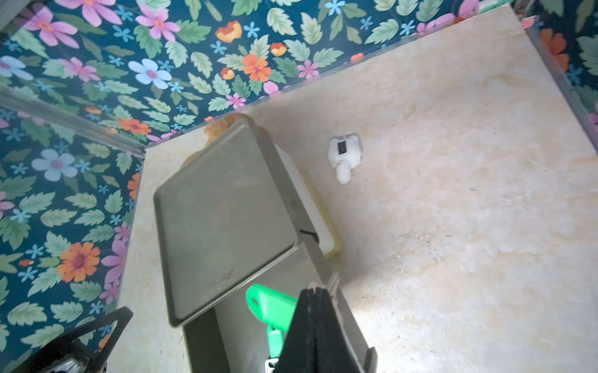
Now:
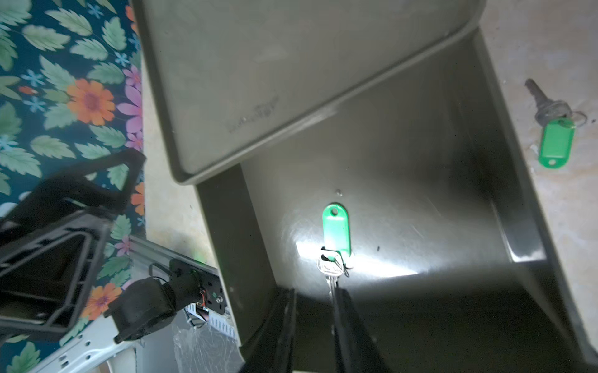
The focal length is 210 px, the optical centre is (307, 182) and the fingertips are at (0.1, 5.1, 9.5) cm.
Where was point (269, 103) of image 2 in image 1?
[229, 272]
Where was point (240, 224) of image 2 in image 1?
[212, 353]
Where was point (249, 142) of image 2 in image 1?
[219, 295]
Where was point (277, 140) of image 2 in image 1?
[233, 292]
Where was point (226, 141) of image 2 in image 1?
[205, 295]
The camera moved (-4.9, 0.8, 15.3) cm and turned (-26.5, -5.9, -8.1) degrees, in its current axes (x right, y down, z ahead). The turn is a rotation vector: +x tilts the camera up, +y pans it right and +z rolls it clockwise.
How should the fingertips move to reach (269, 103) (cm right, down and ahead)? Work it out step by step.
Match in image 1: (229, 272)
Lens distortion: small, but non-square pixels can throw off triangulation
Depth: about 12.0 cm
Right of the camera: about -2.2 cm
Down from the camera: about -4.2 cm
From the fingertips = (right, down, depth) - fingertips = (-2.2, -4.2, 12.0) - (0.1, 5.1, 9.5) = (-2.3, -9.3, 2.5) cm
Is that point where the fingertips would close? no
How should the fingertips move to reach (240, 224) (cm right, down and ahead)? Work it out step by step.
Match in image 1: (212, 353)
Lens distortion: small
With the camera's turn undone = (212, 353) rotated by (26.5, 5.9, 8.1) degrees = (241, 217)
Shift in y = 217 - 224 = -7 px, too small to triangulate
Depth: about 18.9 cm
Right of the camera: about -6.1 cm
Down from the camera: about 3.6 cm
From the fingertips = (right, down, depth) - fingertips = (-6.1, 3.6, 18.9) - (0.1, 5.1, 9.5) = (-6.2, -1.5, 9.4) cm
Is that point where the fingertips would close? no
